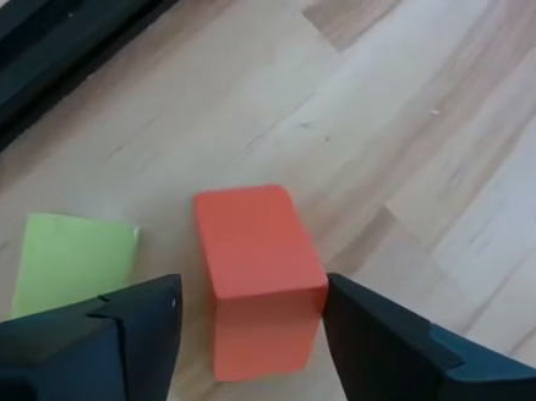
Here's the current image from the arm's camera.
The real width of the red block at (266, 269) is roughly 0.029 metres.
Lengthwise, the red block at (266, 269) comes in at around 0.055 metres.
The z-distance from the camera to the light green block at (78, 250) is 0.102 metres.
